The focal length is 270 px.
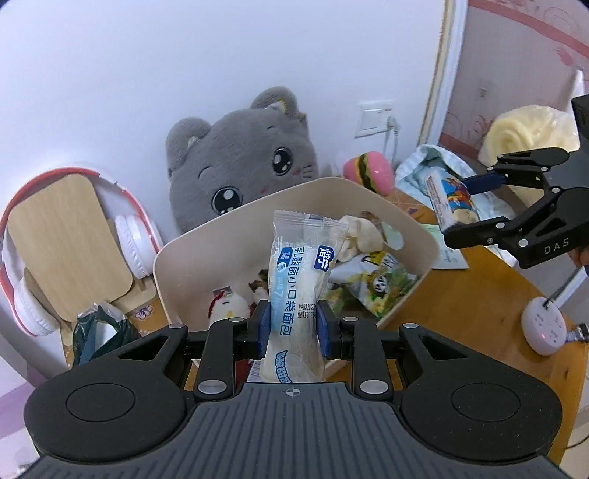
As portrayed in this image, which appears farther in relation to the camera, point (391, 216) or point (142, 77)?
point (391, 216)

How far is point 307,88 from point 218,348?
471 millimetres

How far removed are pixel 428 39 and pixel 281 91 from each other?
1.909ft

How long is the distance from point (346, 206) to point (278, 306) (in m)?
0.298

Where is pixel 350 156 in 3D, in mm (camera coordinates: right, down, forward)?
(137, -209, 633)

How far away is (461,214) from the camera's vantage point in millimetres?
190

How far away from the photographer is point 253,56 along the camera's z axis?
33.4 cm

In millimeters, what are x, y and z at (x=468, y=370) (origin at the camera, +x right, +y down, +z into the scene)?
(49, 36, 60)

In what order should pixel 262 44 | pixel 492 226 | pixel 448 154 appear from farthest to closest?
pixel 448 154 → pixel 262 44 → pixel 492 226

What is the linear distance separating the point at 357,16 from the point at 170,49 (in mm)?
370

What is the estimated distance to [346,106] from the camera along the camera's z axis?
528 millimetres

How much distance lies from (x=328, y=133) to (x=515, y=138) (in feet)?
1.487

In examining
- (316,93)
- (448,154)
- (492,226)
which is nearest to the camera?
(492,226)

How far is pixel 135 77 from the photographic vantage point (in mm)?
248

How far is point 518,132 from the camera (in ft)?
1.446

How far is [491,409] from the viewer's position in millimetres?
43

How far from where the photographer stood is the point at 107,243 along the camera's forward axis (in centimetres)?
29.5

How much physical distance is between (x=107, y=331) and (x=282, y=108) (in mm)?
393

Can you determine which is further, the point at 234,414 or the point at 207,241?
the point at 207,241

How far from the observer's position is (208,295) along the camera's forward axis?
352 millimetres

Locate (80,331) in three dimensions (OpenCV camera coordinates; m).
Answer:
(-0.268, 0.111, 0.256)

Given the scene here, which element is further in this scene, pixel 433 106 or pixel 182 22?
pixel 433 106

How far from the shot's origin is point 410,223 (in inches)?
13.24
